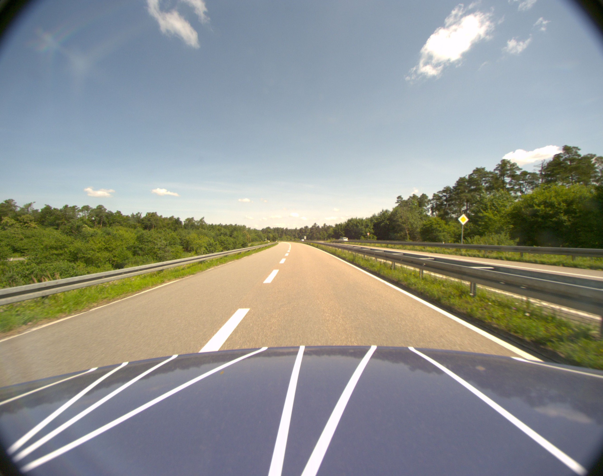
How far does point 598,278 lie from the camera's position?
22.6 feet

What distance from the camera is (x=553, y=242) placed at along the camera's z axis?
28603 mm

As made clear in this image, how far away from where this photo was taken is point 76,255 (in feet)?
117

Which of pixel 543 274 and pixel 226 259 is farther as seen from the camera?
pixel 226 259

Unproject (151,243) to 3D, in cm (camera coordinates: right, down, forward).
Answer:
(-3699, 78, 5182)

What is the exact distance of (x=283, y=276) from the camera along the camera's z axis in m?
9.45

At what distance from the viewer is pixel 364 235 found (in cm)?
6888

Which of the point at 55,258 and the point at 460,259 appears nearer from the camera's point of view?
the point at 460,259

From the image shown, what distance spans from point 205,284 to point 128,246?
53.4 meters

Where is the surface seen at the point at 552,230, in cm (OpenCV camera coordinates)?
(2741, -104, 2327)

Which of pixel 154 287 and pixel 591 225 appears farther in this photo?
pixel 591 225

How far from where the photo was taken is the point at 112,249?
43.9 metres

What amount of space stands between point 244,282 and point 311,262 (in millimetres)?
6566

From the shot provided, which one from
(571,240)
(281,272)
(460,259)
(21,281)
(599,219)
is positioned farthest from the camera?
(571,240)

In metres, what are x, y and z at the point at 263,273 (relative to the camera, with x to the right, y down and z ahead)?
(-1.93, 1.63, 10.38)

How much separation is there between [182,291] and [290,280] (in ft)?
12.6

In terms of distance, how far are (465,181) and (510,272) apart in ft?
239

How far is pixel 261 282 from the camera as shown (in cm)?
819

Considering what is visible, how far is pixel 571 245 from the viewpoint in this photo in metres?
22.0

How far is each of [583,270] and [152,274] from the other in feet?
53.1

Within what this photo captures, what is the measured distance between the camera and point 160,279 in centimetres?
846

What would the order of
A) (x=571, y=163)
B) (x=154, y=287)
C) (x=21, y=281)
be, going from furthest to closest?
(x=571, y=163), (x=21, y=281), (x=154, y=287)

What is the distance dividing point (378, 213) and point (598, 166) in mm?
47361
